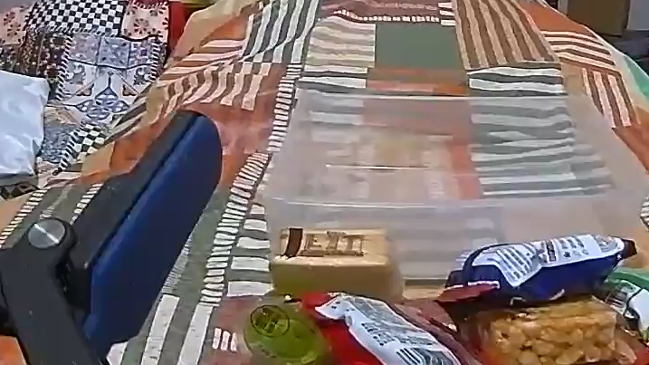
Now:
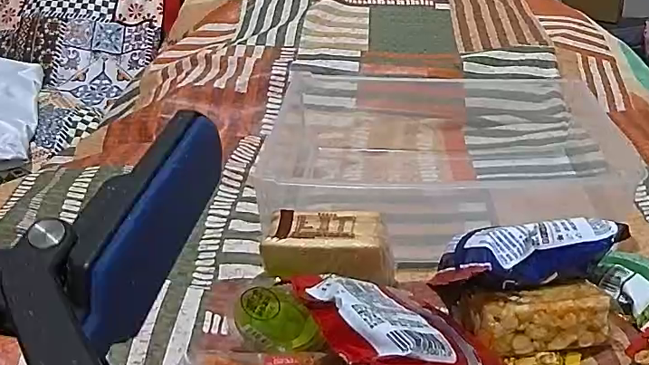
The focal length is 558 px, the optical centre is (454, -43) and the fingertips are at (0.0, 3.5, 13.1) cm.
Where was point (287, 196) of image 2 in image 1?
[295, 215]
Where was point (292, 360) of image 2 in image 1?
out of view
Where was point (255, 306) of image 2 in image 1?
[265, 324]
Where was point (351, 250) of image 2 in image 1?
[360, 268]
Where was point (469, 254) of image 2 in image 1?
[477, 272]
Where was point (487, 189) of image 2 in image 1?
[494, 207]
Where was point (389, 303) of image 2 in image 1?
[398, 320]
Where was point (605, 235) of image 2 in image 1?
[611, 251]
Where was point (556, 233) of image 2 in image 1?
[563, 250]
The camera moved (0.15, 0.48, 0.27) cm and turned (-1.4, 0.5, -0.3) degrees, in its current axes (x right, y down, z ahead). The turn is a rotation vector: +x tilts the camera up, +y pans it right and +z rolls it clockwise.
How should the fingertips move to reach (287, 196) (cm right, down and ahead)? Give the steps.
In image 1: (295, 215)
Lens distortion: too large to triangulate
Depth ~ 31.4 cm
Right of the camera ~ -10.4 cm
Down from the camera ~ 15.0 cm
From the fingertips = (right, down, depth) - fingertips = (-10.4, 15.0, 31.4) - (0.0, 3.5, 13.1) = (-10.4, 11.5, 18.3) cm
Between the fingers? no
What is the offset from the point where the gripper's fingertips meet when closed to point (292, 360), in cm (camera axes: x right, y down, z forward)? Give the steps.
In image 1: out of view, so can't triangulate
Depth ~ 19.3 cm
Right of the camera ~ -7.2 cm
Down from the camera ~ 18.0 cm
From the fingertips = (right, down, depth) - fingertips = (-7.2, 18.0, 19.3) - (0.0, 3.5, 13.1) = (-7.2, 14.5, 6.2) cm
Between the fingers? no
